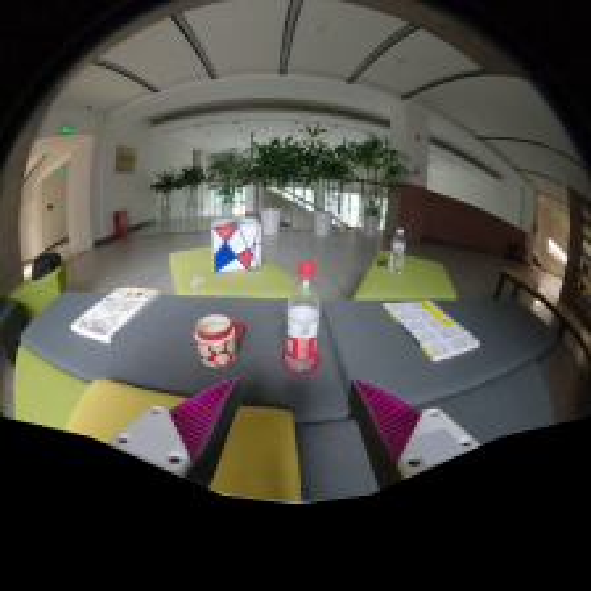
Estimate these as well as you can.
Operator: Looking at this photo, what's the depth of the point at <286, 265>? (Unit: feet) Leave out the unit.
Robot: 7.9
Operator: i need the depth for the point at <191, 170>
(Unit: feet) Leave out the unit.
Robot: 16.2
Operator: When you look at this picture and think about how far things are from the camera, which would you say is nearer, the point at <325, 360> or the point at <378, 143>?
Robot: point at <325, 360>
